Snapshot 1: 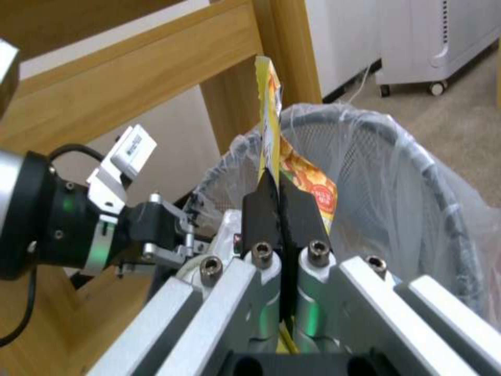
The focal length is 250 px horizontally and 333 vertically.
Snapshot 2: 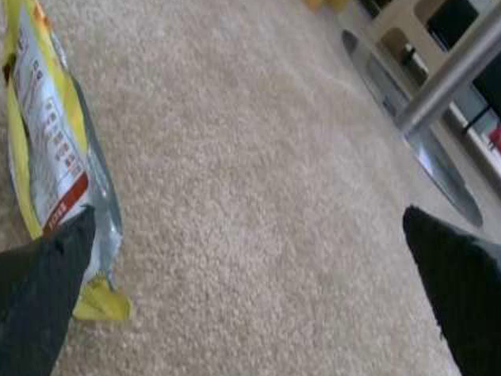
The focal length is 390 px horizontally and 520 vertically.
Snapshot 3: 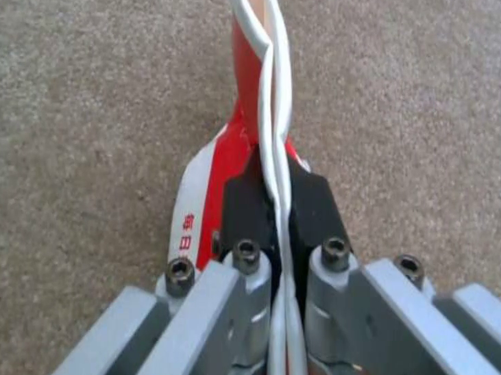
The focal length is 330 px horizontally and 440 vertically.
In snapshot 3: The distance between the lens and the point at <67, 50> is 223 mm.
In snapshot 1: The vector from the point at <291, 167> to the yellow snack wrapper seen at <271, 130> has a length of 32 mm.
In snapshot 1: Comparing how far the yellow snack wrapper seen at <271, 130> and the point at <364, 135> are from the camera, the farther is the point at <364, 135>.
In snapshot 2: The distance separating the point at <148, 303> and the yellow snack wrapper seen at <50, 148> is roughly 82 mm.
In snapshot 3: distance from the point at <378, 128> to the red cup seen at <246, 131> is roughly 125 mm
